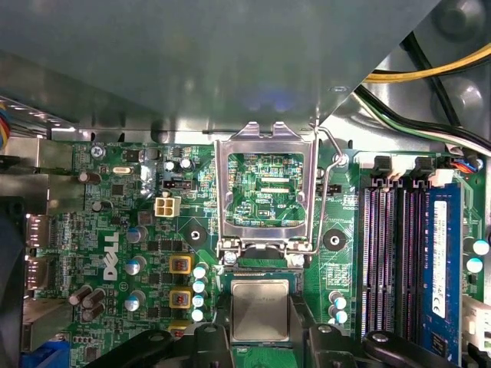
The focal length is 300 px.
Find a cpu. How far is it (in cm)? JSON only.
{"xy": [260, 308], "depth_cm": 15.6}
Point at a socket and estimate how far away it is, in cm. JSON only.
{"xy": [252, 269], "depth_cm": 16.0}
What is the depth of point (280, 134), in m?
0.138
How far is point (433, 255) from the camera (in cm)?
14.6
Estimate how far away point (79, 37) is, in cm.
7.1
